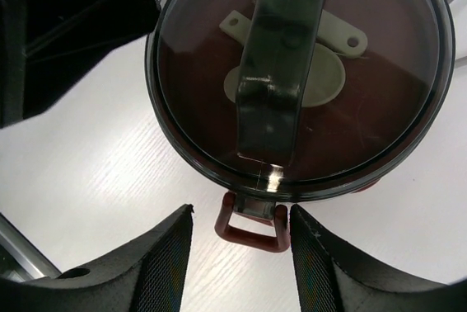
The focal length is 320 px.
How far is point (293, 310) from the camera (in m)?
0.300
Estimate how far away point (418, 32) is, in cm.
14.9
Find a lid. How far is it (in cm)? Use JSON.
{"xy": [299, 81], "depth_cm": 11.0}
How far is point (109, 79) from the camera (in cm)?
35.7
